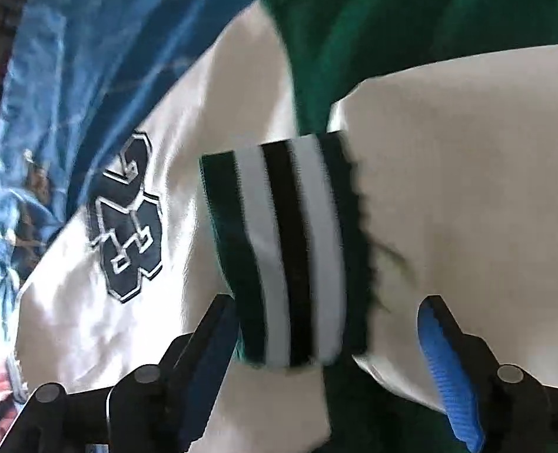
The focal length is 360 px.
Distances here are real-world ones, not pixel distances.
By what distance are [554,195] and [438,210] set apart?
4.9 centimetres

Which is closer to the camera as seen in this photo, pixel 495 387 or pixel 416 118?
pixel 495 387

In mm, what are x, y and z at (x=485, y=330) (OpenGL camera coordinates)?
(79, -42, -121)

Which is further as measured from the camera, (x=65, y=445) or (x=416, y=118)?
(x=416, y=118)

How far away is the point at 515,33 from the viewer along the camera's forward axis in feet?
0.39

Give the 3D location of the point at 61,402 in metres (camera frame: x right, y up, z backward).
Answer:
(-0.055, -0.043, -0.070)

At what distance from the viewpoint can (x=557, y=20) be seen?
107 millimetres

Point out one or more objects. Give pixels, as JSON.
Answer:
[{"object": "blue bedspread", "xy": [106, 44]}]

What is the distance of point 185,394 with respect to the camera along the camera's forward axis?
0.07 meters

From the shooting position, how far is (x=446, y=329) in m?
0.09

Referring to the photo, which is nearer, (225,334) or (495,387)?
(495,387)

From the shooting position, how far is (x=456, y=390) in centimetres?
7.5

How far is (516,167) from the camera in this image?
11.9cm

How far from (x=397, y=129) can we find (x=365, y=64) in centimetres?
3.8

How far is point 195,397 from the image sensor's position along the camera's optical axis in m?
0.08

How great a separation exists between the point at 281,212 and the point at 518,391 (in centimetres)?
9.0

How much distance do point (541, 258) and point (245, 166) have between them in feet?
0.39

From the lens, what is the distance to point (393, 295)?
0.433 feet
